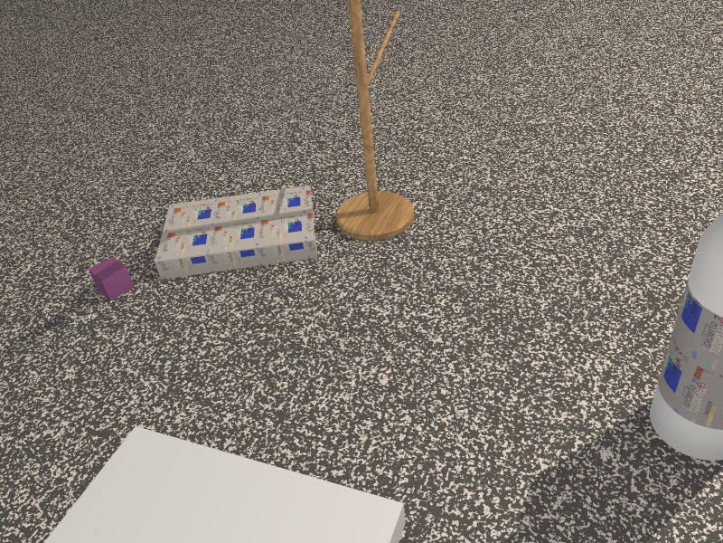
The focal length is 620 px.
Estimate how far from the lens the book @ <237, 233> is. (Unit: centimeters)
79.7
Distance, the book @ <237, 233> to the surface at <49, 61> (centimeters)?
105.9
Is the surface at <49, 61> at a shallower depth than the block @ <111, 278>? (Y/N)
N
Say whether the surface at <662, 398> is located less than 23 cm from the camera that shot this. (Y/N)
N
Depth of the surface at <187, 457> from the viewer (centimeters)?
52.8
